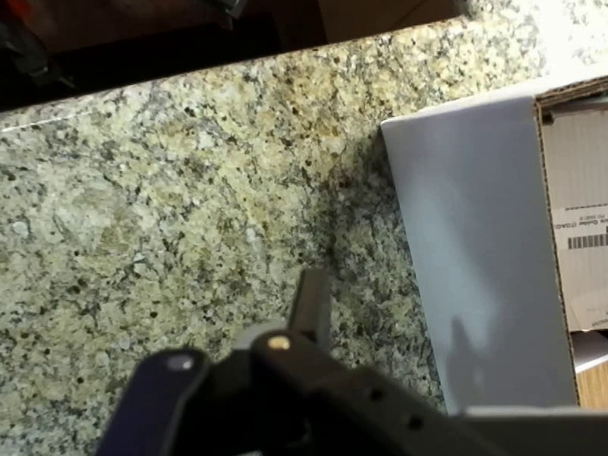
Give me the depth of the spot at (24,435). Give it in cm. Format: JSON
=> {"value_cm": 46.5}
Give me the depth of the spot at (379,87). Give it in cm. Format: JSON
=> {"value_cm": 46.9}
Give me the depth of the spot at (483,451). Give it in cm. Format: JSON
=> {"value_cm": 7.3}
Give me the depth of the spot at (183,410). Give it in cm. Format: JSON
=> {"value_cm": 9.7}
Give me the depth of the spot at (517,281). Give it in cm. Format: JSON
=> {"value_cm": 27.0}
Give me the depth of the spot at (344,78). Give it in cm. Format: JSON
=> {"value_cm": 46.5}
